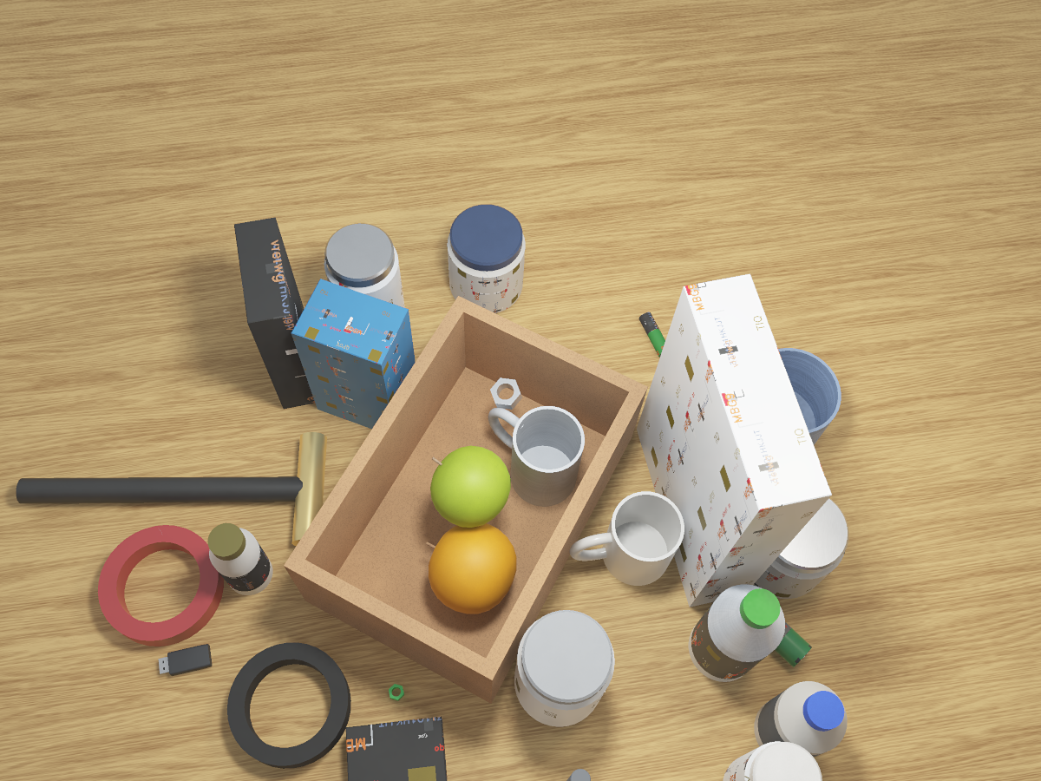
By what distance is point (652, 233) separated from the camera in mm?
1188

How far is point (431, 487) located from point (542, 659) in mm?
184

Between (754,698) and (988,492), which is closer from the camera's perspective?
(754,698)

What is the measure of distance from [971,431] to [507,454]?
482mm

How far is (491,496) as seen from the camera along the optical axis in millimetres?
924

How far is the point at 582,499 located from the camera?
92.4 centimetres

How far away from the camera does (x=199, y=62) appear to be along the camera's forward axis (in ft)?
4.180

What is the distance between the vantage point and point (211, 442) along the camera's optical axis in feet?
3.493

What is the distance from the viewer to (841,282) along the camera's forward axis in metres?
1.168

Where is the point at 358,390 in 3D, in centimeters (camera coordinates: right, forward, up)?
(-15.3, 99.7, 0.0)

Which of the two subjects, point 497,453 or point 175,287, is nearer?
point 497,453

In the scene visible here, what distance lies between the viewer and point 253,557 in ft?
3.074

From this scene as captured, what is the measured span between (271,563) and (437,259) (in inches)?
14.84

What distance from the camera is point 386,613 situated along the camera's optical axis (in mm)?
876

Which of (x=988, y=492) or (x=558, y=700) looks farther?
(x=988, y=492)

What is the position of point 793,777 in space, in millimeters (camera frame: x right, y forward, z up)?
(216, 835, -306)

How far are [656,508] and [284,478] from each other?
1.179 feet
